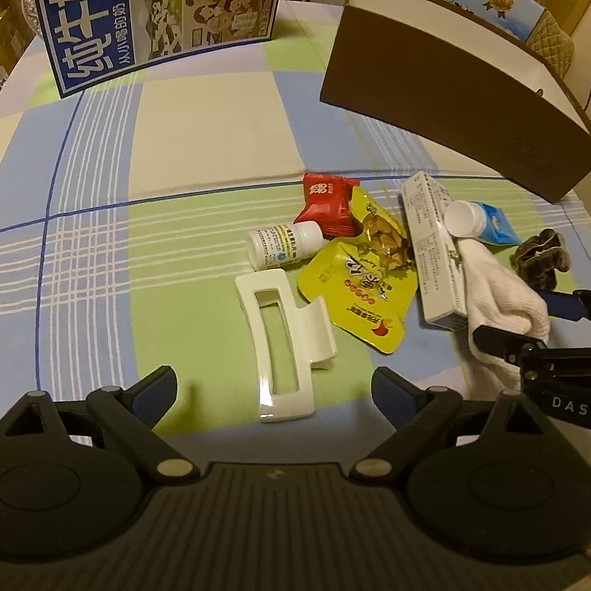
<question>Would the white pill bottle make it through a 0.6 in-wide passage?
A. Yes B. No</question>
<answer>B. No</answer>
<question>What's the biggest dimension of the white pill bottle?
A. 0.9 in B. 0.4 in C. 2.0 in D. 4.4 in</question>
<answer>C. 2.0 in</answer>
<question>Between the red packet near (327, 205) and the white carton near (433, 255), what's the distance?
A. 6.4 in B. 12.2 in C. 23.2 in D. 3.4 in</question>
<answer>D. 3.4 in</answer>
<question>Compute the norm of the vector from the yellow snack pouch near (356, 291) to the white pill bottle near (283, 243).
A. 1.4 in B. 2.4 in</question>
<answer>B. 2.4 in</answer>
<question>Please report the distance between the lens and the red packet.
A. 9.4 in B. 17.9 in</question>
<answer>A. 9.4 in</answer>
